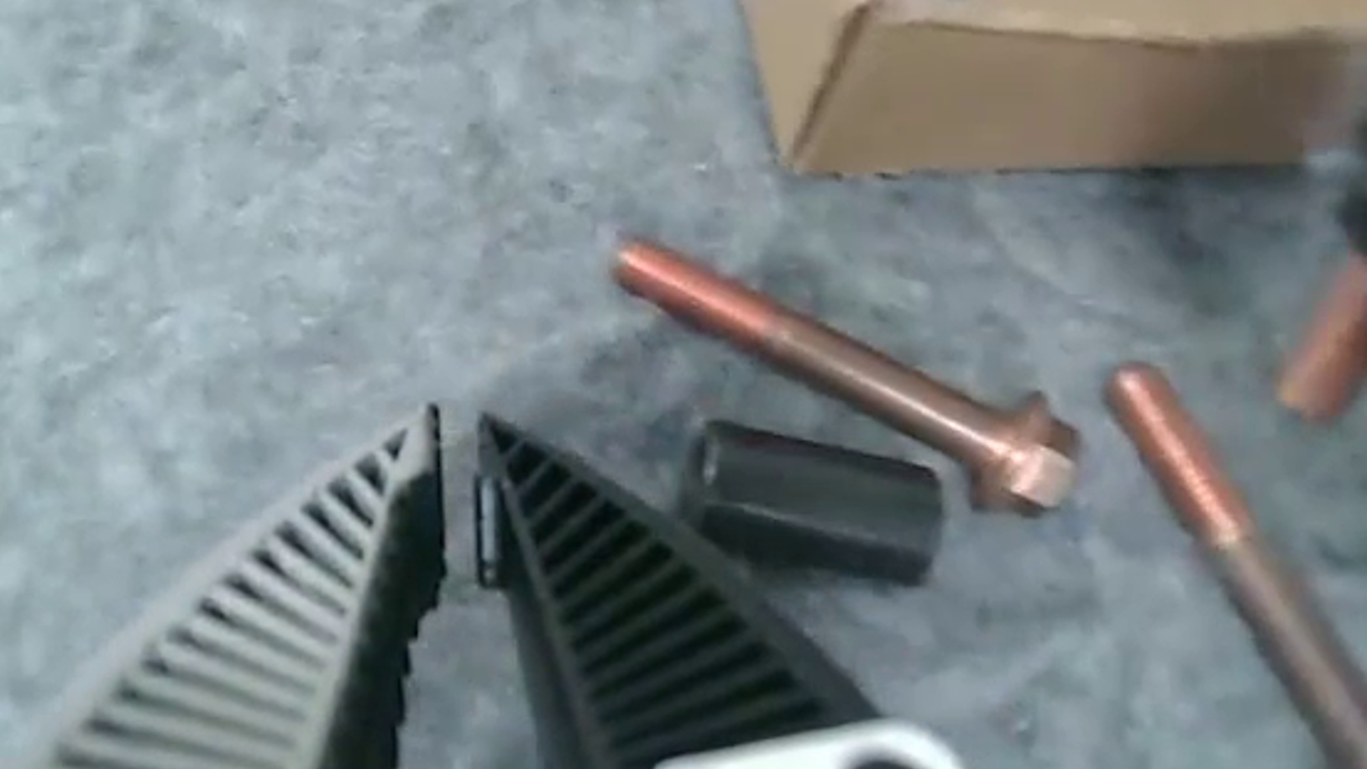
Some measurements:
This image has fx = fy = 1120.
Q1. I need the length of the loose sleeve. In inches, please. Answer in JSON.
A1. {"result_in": 1.3}

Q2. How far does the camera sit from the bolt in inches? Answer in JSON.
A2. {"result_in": 6.4}

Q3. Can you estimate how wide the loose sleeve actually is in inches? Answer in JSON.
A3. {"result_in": 0.7}

